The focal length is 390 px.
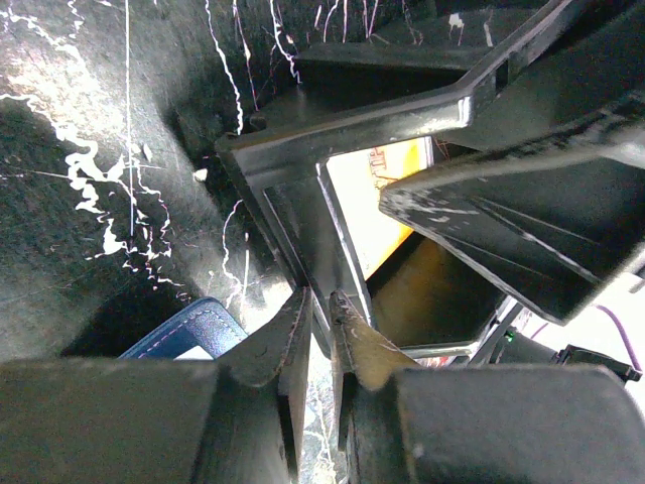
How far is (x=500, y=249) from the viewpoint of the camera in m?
0.142

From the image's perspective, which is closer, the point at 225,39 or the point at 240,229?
the point at 225,39

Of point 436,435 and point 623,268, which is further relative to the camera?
point 623,268

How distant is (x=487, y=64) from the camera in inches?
3.81

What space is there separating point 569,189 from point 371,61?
0.071 m

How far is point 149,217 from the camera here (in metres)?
0.129

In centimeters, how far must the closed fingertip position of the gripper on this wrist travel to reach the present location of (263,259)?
3.6

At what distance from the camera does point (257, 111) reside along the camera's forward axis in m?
0.141

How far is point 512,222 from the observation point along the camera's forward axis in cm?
13.0

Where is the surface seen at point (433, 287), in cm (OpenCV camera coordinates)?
(5.5, 2.1, 19.6)

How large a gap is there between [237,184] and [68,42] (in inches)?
2.14

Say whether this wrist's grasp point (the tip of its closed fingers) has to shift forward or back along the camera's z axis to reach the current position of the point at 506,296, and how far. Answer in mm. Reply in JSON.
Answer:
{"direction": "forward", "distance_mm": 34}

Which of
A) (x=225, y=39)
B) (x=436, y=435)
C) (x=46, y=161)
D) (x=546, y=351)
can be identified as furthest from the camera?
(x=546, y=351)

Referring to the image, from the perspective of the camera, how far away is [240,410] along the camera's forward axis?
47 mm

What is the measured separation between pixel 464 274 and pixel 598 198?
90 mm

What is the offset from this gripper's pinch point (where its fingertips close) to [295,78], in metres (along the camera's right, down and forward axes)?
(-0.009, -0.084, 0.001)

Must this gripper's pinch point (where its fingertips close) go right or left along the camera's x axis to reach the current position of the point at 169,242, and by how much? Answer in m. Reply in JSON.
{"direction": "left", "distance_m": 0.052}

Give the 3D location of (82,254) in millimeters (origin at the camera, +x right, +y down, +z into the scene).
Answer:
(-73, 3, 118)

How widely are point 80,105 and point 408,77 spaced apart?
3.60 inches

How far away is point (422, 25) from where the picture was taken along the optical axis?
0.160 meters

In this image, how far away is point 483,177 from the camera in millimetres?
125

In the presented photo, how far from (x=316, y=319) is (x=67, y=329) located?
86mm

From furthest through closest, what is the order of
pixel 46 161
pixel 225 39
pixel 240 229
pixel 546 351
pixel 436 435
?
1. pixel 546 351
2. pixel 240 229
3. pixel 225 39
4. pixel 46 161
5. pixel 436 435

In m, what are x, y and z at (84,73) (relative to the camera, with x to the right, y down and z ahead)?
(-0.063, -0.046, 0.103)

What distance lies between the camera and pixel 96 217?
11.7 cm

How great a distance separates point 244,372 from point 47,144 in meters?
0.083

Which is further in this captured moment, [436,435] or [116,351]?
[116,351]
